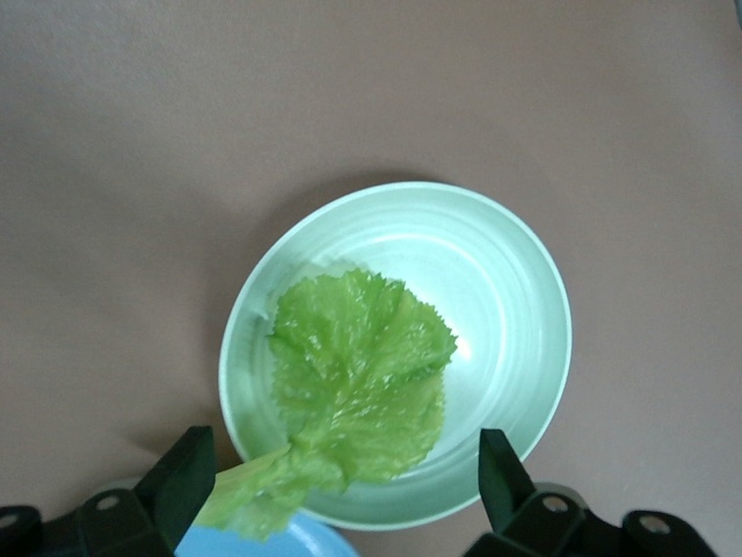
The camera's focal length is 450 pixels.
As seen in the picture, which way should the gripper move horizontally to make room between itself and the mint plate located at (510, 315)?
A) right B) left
B
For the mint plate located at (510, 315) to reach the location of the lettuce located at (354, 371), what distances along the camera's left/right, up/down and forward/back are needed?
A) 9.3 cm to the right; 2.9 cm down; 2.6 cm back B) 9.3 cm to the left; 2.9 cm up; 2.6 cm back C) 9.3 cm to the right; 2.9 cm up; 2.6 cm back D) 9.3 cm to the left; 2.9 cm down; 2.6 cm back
D
